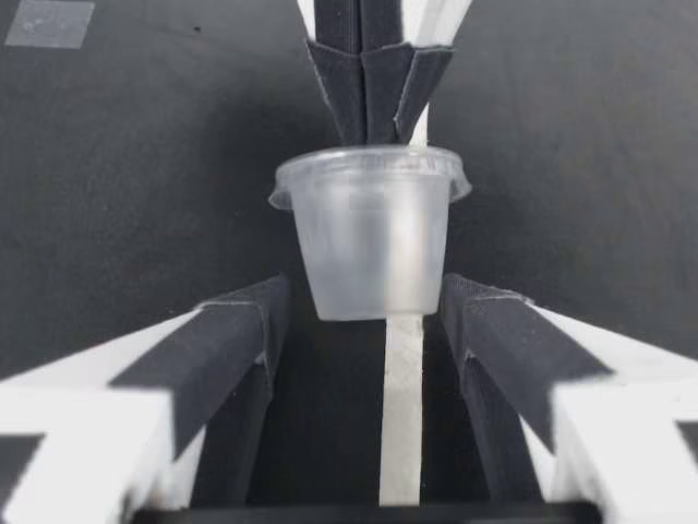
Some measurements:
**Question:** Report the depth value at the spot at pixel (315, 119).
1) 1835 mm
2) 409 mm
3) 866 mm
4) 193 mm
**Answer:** 4)

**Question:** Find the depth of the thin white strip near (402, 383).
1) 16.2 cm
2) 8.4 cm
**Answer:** 1)

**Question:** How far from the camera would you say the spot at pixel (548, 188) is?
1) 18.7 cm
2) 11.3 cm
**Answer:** 1)

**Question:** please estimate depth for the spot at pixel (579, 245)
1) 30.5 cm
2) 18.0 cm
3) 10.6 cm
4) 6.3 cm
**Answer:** 2)

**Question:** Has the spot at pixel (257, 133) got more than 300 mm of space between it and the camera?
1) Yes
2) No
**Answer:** 2)

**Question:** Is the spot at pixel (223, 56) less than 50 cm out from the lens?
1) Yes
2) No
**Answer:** 1)

